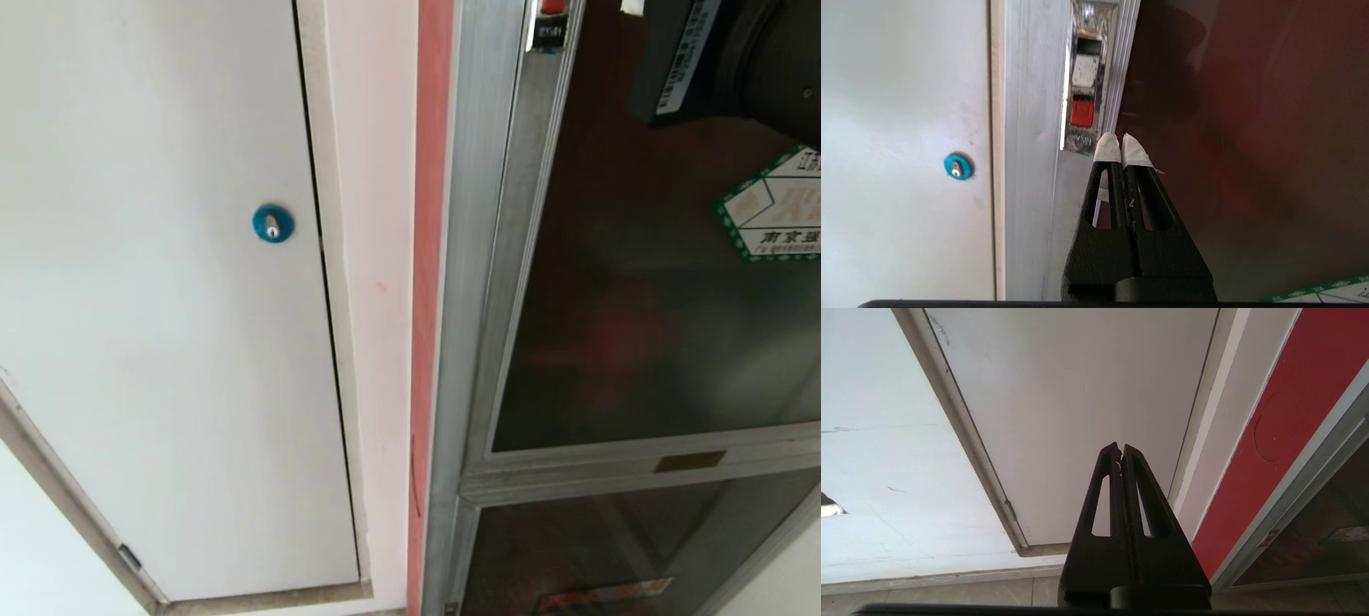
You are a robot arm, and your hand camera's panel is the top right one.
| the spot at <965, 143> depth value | 29 cm. |
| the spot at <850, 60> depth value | 27 cm. |
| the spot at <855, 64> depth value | 27 cm. |
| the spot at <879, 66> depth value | 27 cm. |
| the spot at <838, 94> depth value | 29 cm. |
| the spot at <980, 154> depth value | 29 cm. |
